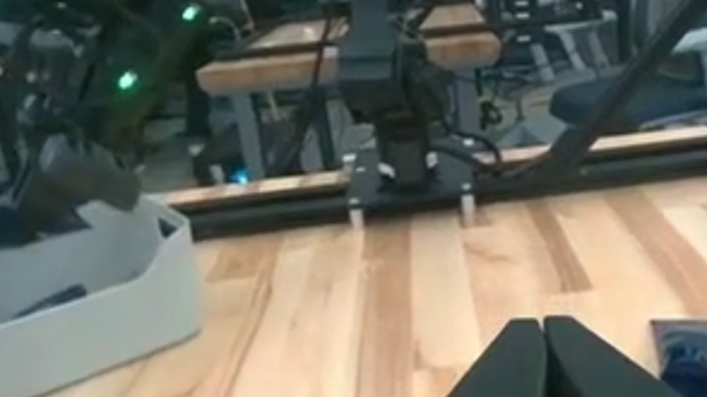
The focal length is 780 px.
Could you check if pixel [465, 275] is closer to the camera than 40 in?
Yes
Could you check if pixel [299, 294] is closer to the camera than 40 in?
Yes
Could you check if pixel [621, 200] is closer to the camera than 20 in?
No
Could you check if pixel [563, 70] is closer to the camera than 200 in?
Yes
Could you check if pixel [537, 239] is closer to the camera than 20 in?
No
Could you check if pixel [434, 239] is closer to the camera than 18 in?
No
